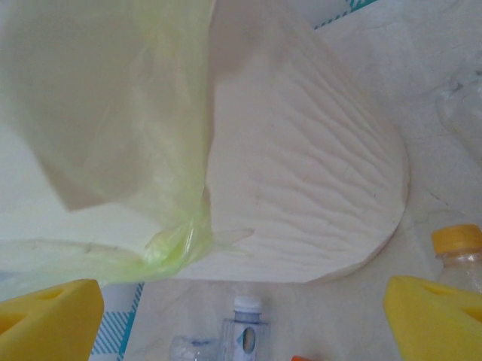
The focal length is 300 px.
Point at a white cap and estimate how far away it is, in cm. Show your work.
Location: (245, 304)
Edges: (234, 303), (261, 305)
Size in the image = √((261 - 234)² + (305 - 303)²) = 27 px
Real size ≈ 3.1 cm
Distance = focal length · real size / size in the image = 300 · 3.1 / 27 = 34.4 cm
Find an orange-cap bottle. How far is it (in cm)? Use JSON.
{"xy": [457, 244], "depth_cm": 19.9}
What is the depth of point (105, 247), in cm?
12.8
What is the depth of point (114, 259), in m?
0.135
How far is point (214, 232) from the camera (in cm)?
14.4
